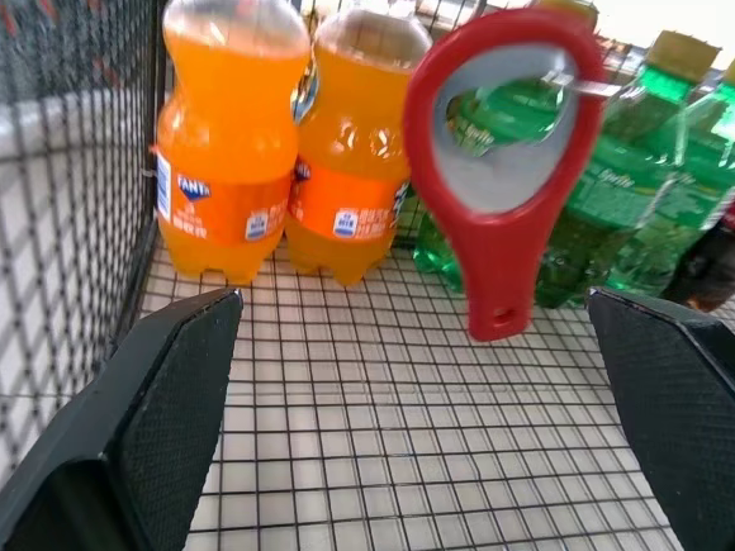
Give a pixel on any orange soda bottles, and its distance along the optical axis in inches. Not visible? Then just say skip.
(281, 128), 8.9 inches
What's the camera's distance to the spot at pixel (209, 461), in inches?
3.2
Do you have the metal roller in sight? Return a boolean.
false
